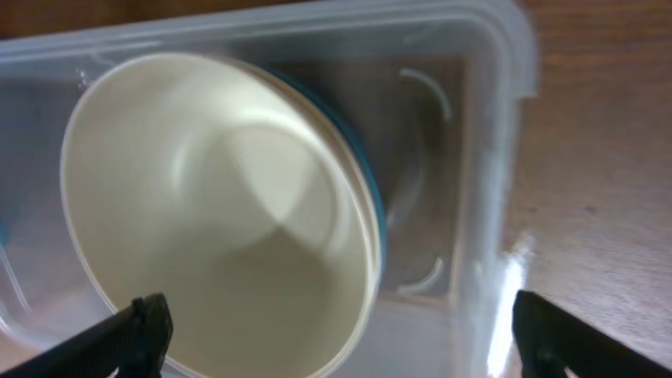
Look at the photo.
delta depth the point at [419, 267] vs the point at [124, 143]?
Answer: 42 millimeters
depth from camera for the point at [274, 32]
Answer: 211 millimeters
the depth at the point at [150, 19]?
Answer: 239 millimeters
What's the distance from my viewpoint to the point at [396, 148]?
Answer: 211 millimeters
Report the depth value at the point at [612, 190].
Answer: 180 millimeters
